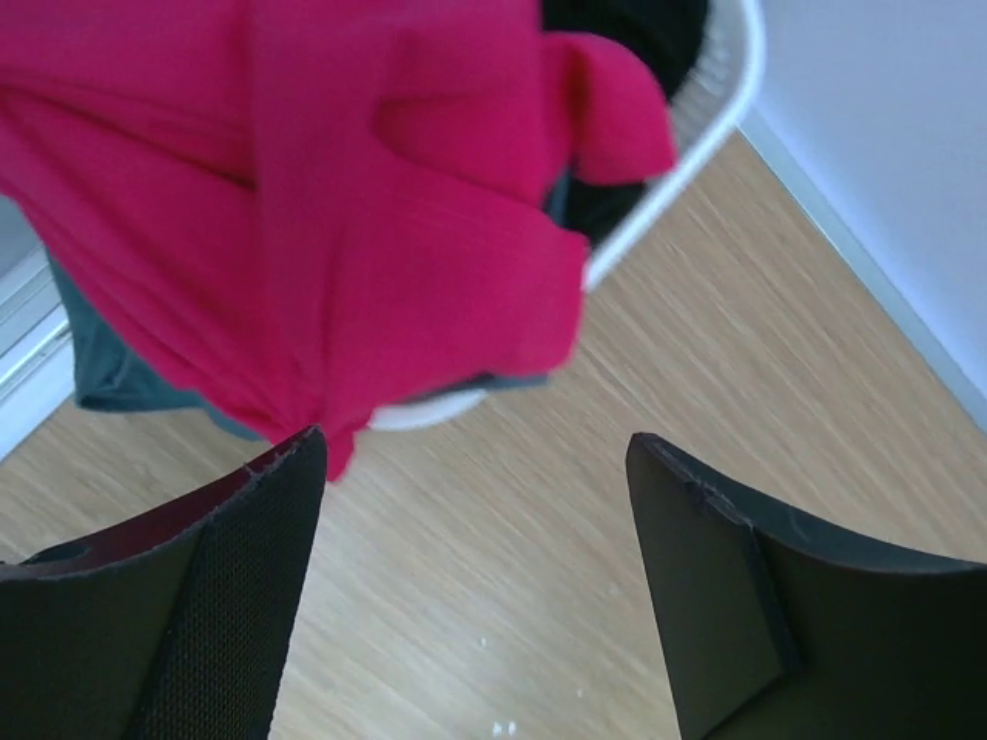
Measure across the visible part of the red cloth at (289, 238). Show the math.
Actual size: about 21.4 cm
Opposite edges: (42, 238), (580, 238)
Apparent size = 580 - 42 = 538 px
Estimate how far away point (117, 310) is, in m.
0.223
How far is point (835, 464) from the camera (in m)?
0.478
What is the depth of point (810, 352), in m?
0.473
